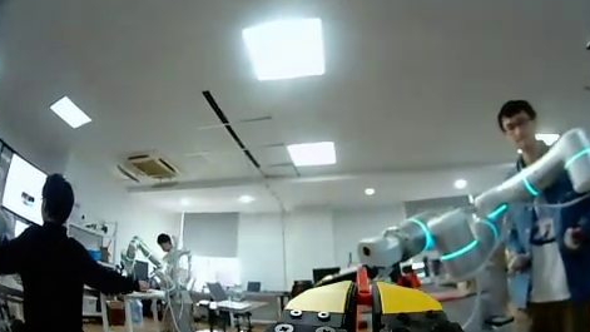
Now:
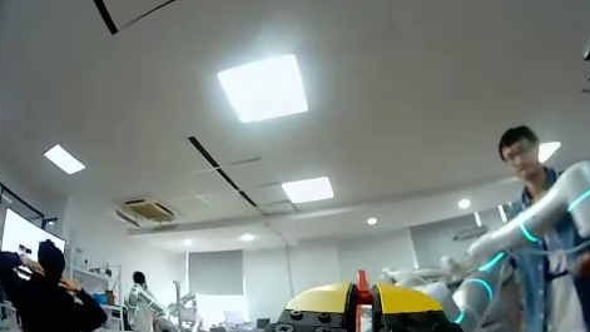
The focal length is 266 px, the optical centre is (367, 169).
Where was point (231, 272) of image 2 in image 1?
[226, 234]
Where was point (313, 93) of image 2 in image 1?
[332, 57]
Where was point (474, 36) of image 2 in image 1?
[488, 22]
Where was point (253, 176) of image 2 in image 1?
[260, 135]
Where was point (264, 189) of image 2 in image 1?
[269, 150]
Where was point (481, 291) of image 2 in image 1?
[488, 229]
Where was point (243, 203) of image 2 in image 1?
[246, 163]
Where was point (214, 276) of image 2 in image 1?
[209, 237]
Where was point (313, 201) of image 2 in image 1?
[315, 165]
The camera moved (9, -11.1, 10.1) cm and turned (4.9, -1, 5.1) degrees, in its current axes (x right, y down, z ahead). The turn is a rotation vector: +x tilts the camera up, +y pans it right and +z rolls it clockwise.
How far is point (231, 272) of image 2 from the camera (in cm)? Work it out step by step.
Same point in image 1: (226, 234)
Lens distortion: too large to triangulate
Depth by eye ≈ 483.1 cm
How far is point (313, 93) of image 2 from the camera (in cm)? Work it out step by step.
Same point in image 1: (332, 57)
Lens distortion: too large to triangulate
Depth by eye ≈ 198.7 cm
